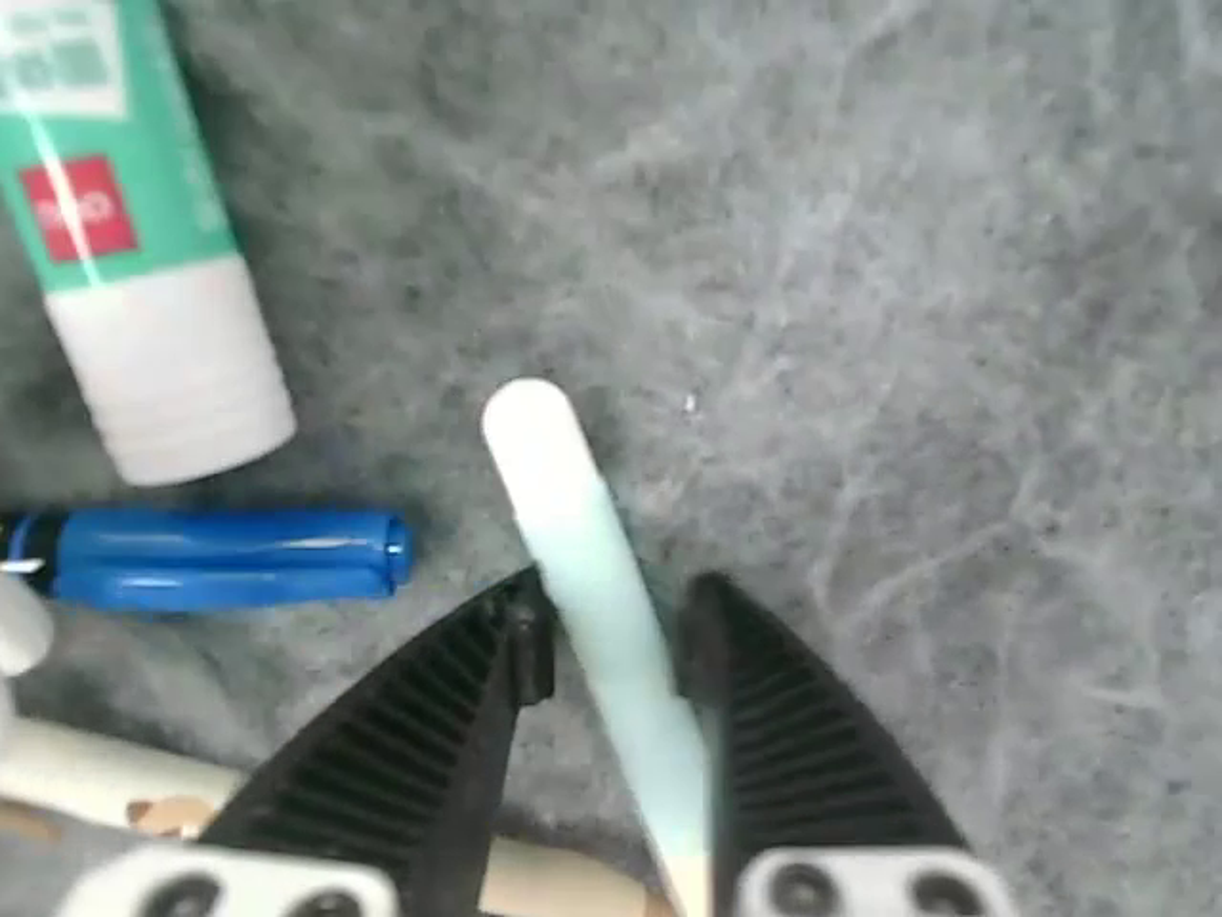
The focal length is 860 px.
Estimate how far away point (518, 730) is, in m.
0.123
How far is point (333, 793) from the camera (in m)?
0.085
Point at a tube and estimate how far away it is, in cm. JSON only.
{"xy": [107, 186], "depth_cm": 8.5}
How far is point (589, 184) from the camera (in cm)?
10.3
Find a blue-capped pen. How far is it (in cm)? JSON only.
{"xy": [104, 558], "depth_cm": 10.1}
